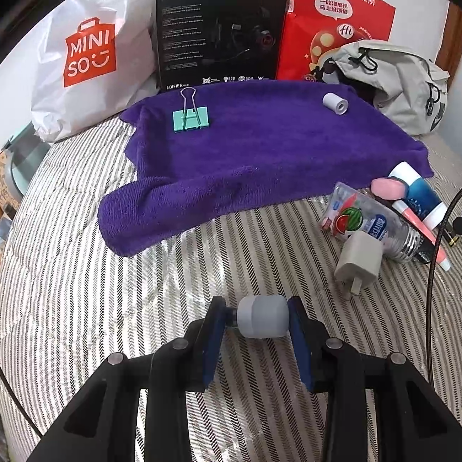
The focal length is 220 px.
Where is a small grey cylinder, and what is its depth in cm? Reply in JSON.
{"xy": [263, 317], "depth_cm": 10.3}
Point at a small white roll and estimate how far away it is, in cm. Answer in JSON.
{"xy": [334, 103], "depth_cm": 26.7}
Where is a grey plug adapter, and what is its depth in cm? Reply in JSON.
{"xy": [359, 262], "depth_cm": 12.6}
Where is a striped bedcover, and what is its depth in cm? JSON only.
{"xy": [81, 284], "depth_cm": 12.6}
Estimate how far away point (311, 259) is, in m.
0.153
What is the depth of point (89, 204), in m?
0.167
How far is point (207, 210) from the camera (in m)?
0.149
